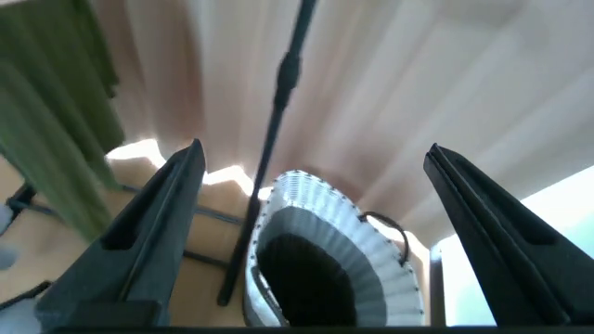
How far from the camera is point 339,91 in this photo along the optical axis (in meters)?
0.770

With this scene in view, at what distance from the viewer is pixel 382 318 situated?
73.7 centimetres

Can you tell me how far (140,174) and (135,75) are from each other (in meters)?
0.353

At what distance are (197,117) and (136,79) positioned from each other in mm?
200

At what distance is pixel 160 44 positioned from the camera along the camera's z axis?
2.459 ft

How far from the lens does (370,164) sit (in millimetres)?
941

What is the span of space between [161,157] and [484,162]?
102.4 cm

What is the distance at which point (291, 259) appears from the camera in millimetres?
951

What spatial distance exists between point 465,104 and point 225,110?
25.44 inches

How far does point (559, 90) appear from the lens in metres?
0.597

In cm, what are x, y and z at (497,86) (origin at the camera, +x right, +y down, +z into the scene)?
(42.5, -17.2, 63.3)

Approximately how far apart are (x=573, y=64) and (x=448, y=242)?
2.410 feet

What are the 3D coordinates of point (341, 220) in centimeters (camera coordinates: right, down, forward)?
(11.9, 13.2, 78.2)

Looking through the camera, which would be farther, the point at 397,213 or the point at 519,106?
the point at 397,213

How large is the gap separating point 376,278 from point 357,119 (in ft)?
1.360

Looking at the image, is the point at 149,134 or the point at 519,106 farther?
the point at 149,134

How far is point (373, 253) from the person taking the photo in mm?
744

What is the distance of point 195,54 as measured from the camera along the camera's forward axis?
0.758 metres

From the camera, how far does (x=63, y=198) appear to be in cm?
55.4

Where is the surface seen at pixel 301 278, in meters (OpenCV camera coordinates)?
(0.020, 0.340, 0.940)

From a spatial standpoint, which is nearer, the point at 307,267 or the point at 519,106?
the point at 519,106
